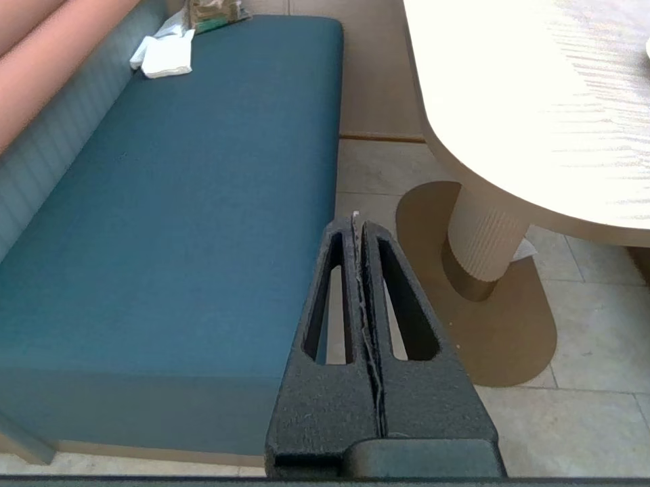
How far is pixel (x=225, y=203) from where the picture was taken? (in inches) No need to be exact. 29 inches
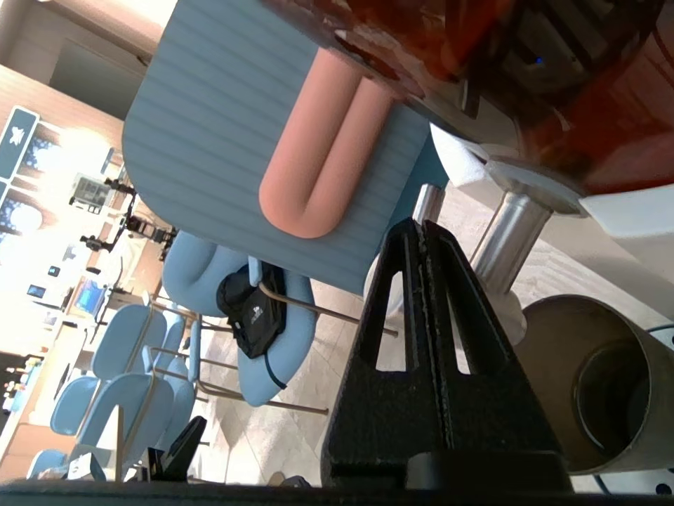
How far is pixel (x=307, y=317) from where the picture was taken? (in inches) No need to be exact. 59 inches
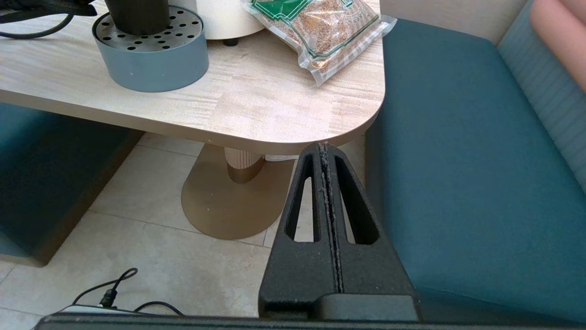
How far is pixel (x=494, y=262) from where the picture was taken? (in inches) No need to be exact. 21 inches
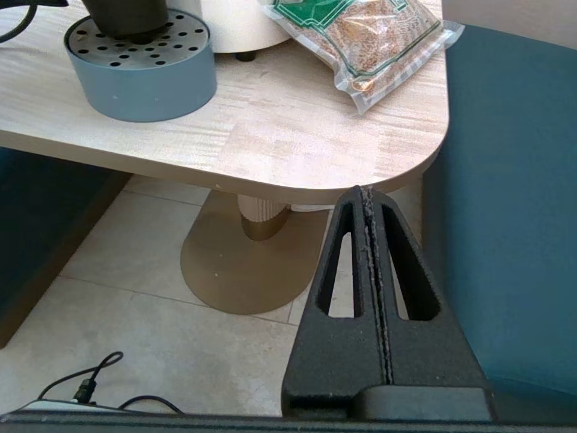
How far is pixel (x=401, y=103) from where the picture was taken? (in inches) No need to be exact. 15 inches
